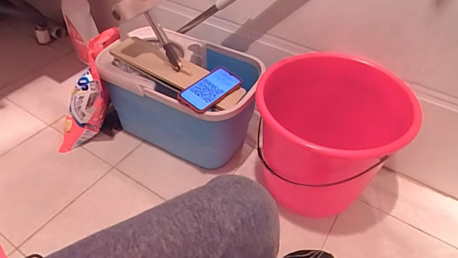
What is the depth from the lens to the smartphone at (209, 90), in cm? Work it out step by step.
Edge pixels: (187, 106), (234, 74)
Real size parallel to the image plane ≈ 13.8 cm
Size in pixels = √((234 − 187)² + (106 − 74)²) = 57 px
Focal length ≈ 330 px
Distance from the camera = focal length × real size ÷ size in pixels = 330 × 13.8 ÷ 57 = 79.9 cm
